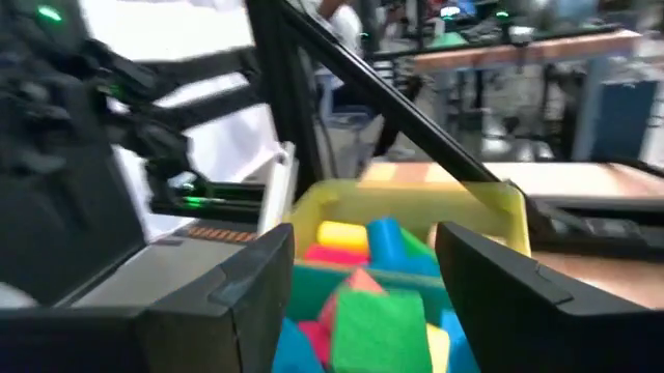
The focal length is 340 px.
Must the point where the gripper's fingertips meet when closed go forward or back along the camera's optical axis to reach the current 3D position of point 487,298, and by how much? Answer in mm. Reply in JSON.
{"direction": "back", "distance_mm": 32}

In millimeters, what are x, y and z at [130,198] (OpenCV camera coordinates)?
(-1201, 65, 2011)

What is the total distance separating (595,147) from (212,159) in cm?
228.2

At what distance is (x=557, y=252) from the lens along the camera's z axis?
294 mm

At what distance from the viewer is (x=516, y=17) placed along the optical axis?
1465 millimetres

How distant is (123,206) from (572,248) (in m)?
2.212

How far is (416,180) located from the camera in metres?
0.465

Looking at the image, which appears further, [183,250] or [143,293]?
[183,250]

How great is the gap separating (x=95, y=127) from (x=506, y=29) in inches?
62.50

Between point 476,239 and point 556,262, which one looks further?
point 556,262

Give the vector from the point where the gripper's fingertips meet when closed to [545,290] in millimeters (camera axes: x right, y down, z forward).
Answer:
(30, 1, -47)

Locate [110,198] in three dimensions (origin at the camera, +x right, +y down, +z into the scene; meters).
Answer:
(-1.251, 0.062, 1.904)

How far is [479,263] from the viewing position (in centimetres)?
8.0

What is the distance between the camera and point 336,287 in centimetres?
22.6

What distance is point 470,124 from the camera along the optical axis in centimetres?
235.2

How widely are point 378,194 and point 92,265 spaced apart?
205.1 centimetres

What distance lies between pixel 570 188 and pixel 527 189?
0.044 m

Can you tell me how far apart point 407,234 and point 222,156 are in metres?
2.433

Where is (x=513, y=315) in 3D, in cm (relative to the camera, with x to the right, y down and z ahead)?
(3.8, 2.6, 6.8)

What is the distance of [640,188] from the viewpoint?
0.362 meters

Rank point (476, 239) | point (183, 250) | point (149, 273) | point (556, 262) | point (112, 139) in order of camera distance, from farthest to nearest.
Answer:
point (183, 250)
point (149, 273)
point (112, 139)
point (556, 262)
point (476, 239)

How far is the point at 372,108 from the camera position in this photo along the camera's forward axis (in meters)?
0.306

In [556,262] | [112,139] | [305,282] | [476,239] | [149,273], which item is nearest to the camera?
[476,239]

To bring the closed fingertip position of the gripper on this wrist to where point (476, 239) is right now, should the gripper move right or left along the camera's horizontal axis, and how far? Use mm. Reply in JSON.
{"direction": "right", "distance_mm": 29}

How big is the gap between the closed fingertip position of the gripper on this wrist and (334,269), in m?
0.123

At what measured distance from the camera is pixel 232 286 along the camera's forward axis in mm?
66

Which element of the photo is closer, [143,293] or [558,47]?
[558,47]
